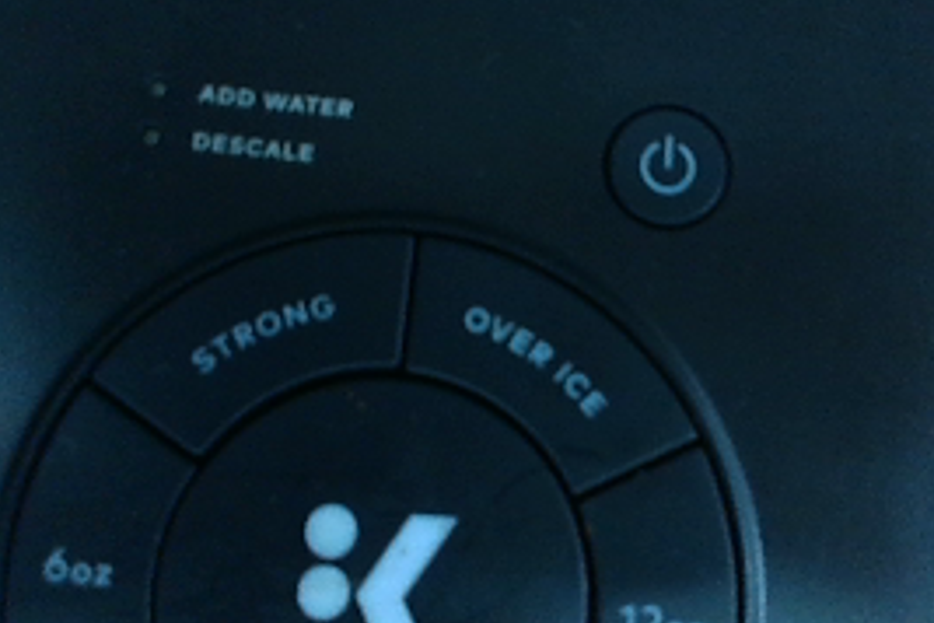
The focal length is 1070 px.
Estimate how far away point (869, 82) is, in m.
0.107
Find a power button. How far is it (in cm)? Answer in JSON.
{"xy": [666, 159], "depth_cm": 10.5}
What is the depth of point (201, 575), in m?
0.097
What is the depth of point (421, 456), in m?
0.099
